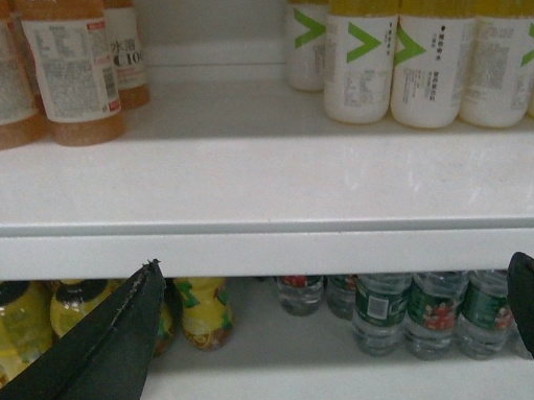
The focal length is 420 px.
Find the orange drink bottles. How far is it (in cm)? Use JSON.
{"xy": [67, 41], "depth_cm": 33.4}
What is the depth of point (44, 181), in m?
0.318
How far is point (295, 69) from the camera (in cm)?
50.3
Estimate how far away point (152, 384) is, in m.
0.505
